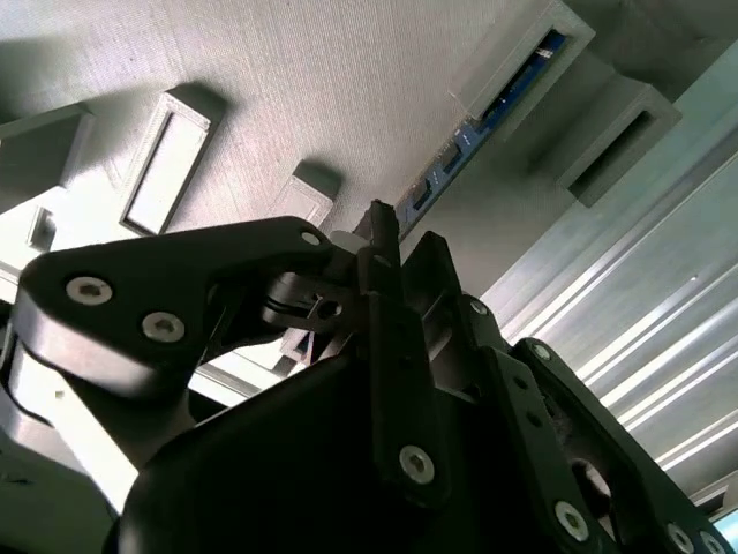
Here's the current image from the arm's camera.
Along the viewing direction, how far away is the spot at column 343, row 85? Answer in a sentence. Answer: From the lens, the spot at column 343, row 85 is about 14.9 centimetres away.
Is the separation between the spot at column 288, row 372 and the camera under 41 centimetres? Answer: yes
Roughly how much farther back than the spot at column 156, row 246 is the spot at column 546, row 283? Answer in a sentence. Answer: Seen from the camera, the spot at column 546, row 283 lies further off than the spot at column 156, row 246 by about 10.1 centimetres.
please estimate depth for the spot at column 286, row 389
Answer in a sentence. Answer: The distance from the camera to the spot at column 286, row 389 is 7.8 centimetres.
What is the depth value of the spot at column 205, row 341? Answer in a sentence. Answer: The distance from the camera to the spot at column 205, row 341 comes out to 7.6 centimetres.
In this picture, how far from the camera is the spot at column 181, row 49? Answer in a sentence. Answer: From where the picture was taken, the spot at column 181, row 49 is about 14.5 centimetres away.
